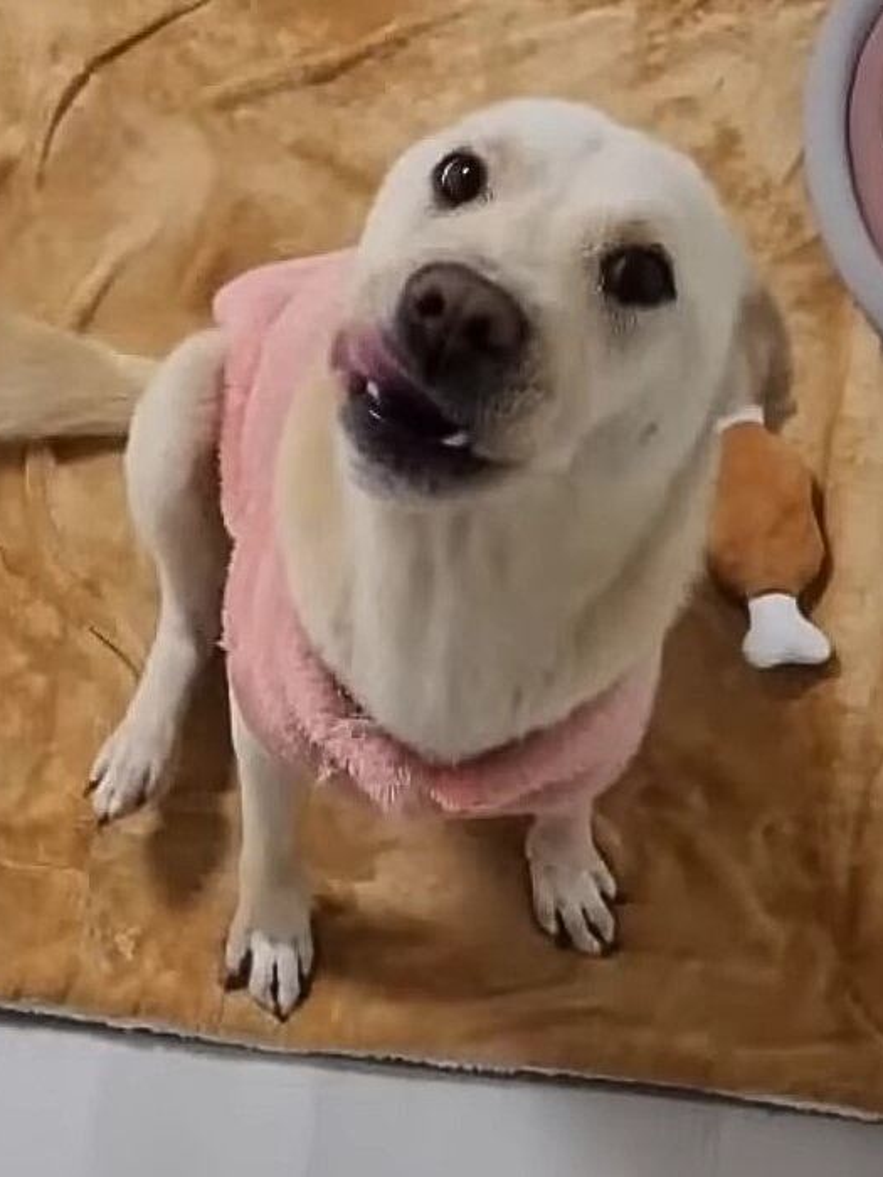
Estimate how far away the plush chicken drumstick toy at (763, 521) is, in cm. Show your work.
Edges: (761, 405), (772, 668)
Actual size ≈ 19.2 cm
Size in pixels = √((772 - 761)² + (668 - 405)²) = 263 px
Focal length ≈ 2240 px
Depth = focal length × actual size / size in pixels = 2240 × 19.2 / 263 = 163.5 cm
